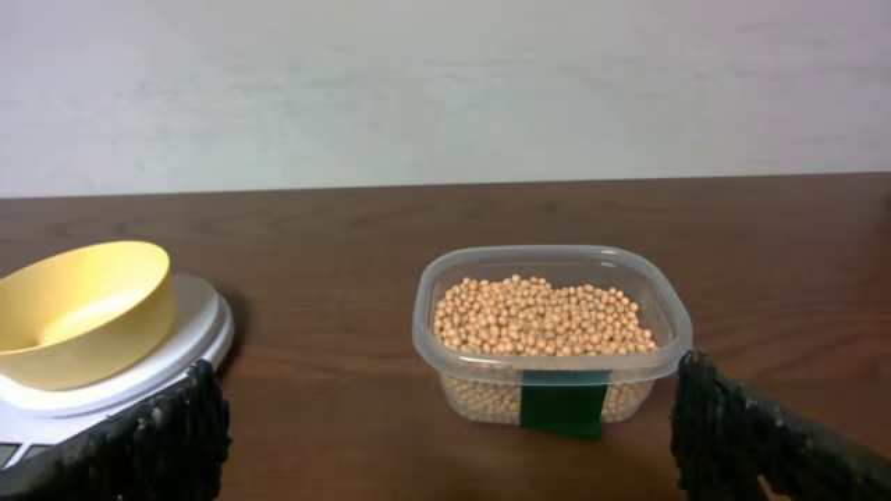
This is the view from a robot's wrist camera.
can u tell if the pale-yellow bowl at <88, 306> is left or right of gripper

Easy: left.

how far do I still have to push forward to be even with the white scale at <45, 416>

Approximately 13.2 cm.

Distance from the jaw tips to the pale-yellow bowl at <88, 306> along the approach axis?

Roughly 21.2 cm ahead of the tips.

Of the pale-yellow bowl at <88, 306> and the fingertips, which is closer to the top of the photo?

The pale-yellow bowl at <88, 306> is nearer the top of the photo than the fingertips.

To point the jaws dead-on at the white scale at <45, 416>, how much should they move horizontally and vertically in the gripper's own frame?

You'd move 24.2 cm left and 13.5 cm down.

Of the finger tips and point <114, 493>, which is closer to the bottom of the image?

Point <114, 493> is closer to the bottom edge than the finger tips.

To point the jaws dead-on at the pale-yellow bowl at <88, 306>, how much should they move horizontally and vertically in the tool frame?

It's 26.5 cm left and 10.8 cm down.

